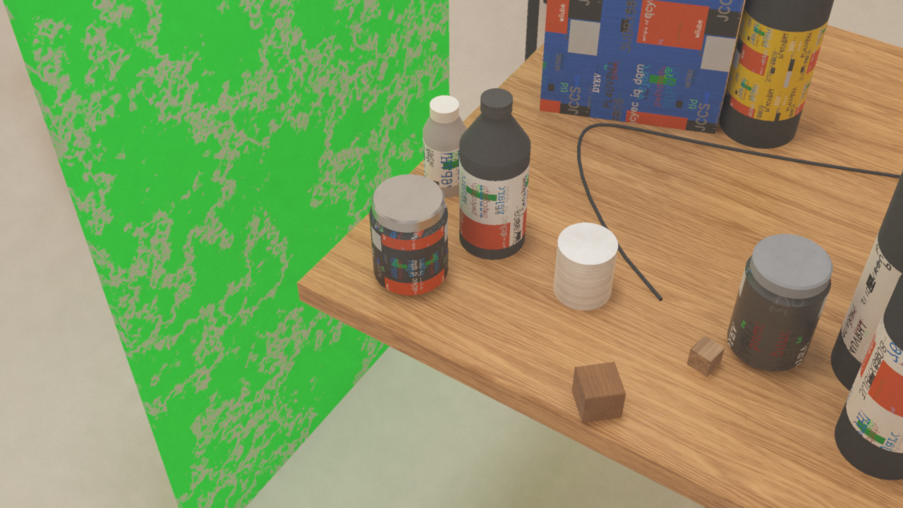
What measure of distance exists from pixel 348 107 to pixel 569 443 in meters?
0.74

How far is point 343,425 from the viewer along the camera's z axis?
6.372 ft

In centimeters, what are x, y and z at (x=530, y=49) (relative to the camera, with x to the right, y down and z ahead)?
(19.5, -50.2, 260.6)

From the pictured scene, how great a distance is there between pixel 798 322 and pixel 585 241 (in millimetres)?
207

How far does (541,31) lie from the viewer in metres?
2.85

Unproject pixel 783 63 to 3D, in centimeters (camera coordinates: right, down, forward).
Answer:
(35.1, -20.1, 112.1)

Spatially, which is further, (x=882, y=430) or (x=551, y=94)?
(x=551, y=94)

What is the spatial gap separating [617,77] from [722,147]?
143 millimetres

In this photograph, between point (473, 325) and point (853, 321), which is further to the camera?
point (473, 325)

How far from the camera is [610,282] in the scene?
40.17 inches

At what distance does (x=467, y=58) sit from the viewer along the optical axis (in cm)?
276.1

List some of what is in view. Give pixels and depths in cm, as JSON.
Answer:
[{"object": "jar", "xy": [779, 302], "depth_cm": 90.8}, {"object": "bottle", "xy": [443, 144], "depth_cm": 109.3}]

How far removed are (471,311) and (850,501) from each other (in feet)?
1.24

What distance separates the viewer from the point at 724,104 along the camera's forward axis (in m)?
1.21

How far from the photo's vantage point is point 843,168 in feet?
3.85

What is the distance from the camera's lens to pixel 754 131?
1.19 metres

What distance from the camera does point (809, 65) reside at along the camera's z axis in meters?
1.13

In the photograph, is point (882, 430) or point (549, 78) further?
point (549, 78)
